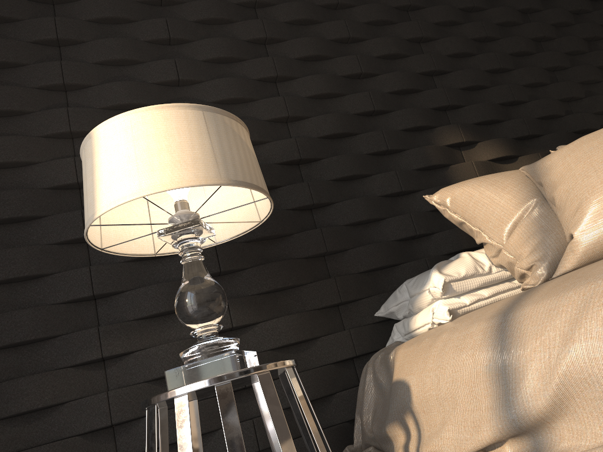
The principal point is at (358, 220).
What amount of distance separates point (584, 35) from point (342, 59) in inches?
63.0

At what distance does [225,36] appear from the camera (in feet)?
7.28

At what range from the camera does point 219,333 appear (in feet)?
5.76

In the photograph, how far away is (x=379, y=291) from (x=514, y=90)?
4.40 feet

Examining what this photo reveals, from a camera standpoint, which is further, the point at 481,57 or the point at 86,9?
the point at 481,57

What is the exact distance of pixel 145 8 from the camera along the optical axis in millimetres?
2128

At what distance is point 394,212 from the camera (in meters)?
2.17

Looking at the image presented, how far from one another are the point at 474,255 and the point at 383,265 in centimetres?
44

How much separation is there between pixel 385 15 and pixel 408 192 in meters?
0.94

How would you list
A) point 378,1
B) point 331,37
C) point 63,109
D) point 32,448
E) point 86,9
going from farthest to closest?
point 378,1
point 331,37
point 86,9
point 63,109
point 32,448

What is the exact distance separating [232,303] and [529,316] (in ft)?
3.55

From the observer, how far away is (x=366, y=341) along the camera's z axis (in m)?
1.89

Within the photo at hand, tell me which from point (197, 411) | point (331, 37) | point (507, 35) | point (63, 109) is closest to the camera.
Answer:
point (197, 411)

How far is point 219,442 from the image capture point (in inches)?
63.8

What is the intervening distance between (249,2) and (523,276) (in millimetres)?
1689

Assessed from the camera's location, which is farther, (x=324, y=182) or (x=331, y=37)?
(x=331, y=37)

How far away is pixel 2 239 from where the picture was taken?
1.64 metres

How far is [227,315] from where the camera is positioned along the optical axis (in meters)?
1.75

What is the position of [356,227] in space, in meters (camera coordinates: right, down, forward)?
(-0.01, 0.03, 2.08)

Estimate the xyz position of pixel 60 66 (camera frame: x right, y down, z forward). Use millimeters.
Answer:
(-1083, -562, 1883)

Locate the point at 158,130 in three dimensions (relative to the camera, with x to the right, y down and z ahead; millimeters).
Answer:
(-458, -207, 1184)

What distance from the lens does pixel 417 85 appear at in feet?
8.01

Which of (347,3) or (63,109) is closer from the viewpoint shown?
(63,109)
